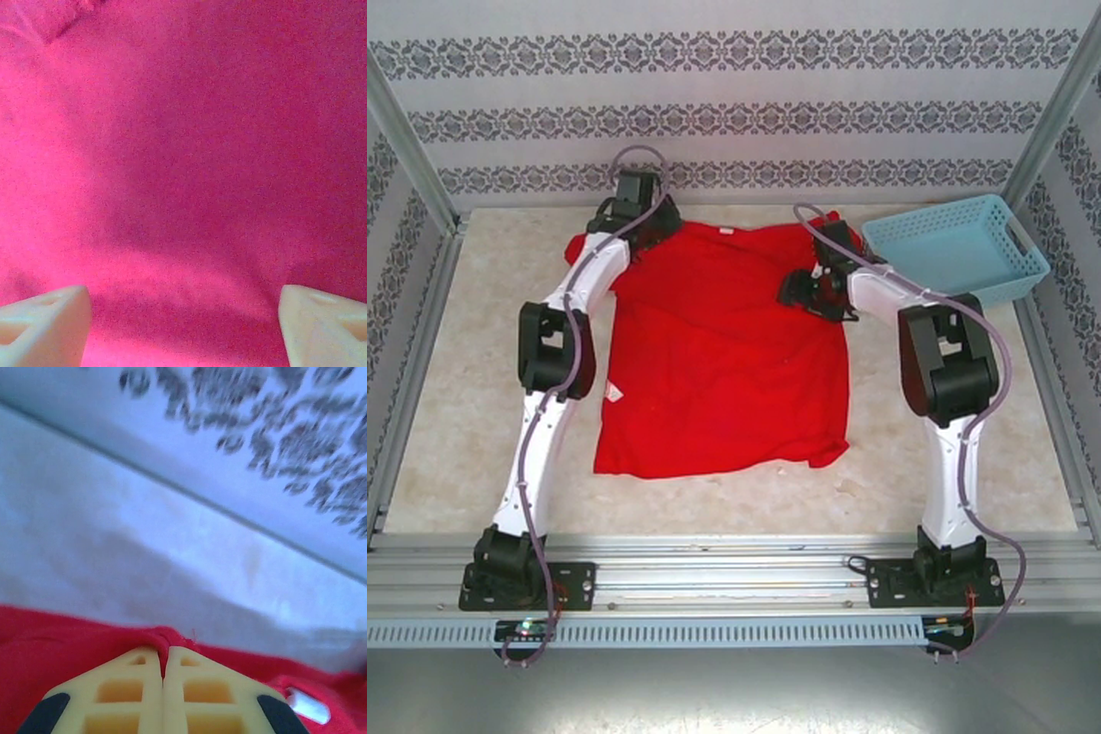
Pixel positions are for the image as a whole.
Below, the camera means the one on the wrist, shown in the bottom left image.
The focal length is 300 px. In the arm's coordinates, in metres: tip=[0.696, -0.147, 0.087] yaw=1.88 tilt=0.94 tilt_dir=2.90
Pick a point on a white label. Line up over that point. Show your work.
White label: pixel (303, 704)
Going straight down, the gripper lands at: (90, 657)
Gap right in the picture ~ 0.089 m
Gap up in the picture ~ -0.021 m
Picture right, in the arm's axes = (cos(yaw), sin(yaw)) = (cos(1.88), sin(1.88)) = (-0.304, 0.953)
Picture up, in the arm's axes = (-sin(yaw), cos(yaw)) = (-0.953, -0.304)
Move = gap right * picture right + gap up * picture up = 0.089 * (-0.304, 0.953) + (-0.021) * (-0.953, -0.304) = (-0.007, 0.091) m
Target = tip + move = (0.696, -0.147) + (-0.007, 0.091) = (0.689, -0.056) m
Distance to move = sqrt((-0.007)**2 + 0.091**2) = 0.091 m
Lined up before the move (within 0.02 m)? 0.091 >= 0.02, so no
